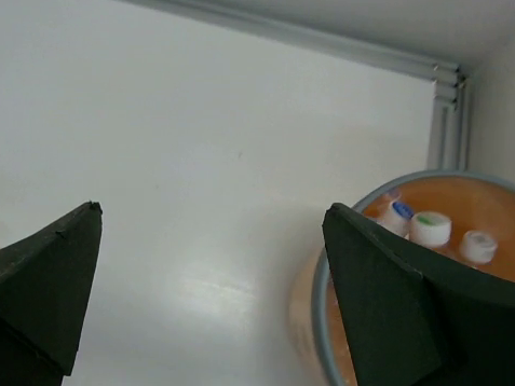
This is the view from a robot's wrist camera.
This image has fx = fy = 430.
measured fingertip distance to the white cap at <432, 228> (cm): 29.9
